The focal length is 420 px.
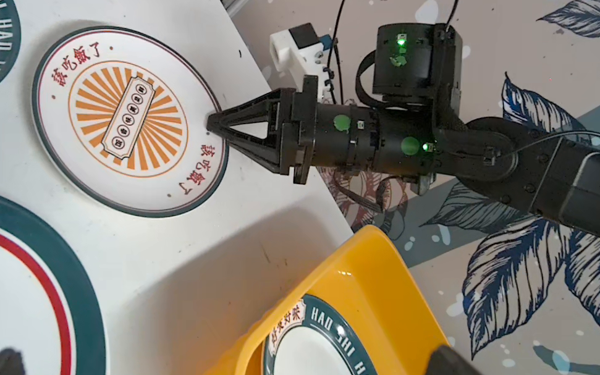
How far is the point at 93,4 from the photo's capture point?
0.387 meters

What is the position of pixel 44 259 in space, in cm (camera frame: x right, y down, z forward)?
(-15.7, 4.2, 24.0)

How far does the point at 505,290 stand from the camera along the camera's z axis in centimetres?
65.2

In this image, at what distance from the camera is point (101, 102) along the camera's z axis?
1.118 feet

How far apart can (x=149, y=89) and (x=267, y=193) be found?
7.18 inches

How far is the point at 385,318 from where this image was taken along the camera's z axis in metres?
0.556

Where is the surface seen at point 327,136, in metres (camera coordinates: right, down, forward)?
(0.021, -0.044, 0.377)

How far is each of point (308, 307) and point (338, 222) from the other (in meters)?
0.200

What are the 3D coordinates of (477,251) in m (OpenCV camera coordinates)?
(0.238, 0.076, 0.653)

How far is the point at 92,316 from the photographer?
25.1cm

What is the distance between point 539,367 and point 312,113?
511 millimetres

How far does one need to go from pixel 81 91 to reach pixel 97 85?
0.019 m

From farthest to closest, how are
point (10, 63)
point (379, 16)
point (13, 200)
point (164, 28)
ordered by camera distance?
point (379, 16) → point (164, 28) → point (10, 63) → point (13, 200)

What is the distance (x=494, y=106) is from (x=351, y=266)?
0.886 feet

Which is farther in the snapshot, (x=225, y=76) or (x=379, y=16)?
(x=379, y=16)

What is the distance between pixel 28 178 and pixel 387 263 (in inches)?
16.10

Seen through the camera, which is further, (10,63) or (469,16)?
(469,16)

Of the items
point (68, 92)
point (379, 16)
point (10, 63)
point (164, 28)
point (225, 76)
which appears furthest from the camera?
point (379, 16)

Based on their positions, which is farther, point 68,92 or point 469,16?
point 469,16

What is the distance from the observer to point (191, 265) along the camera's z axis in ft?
1.173

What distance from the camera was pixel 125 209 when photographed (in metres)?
0.317

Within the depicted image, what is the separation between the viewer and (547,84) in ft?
1.844

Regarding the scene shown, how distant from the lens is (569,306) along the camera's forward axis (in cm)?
62.6
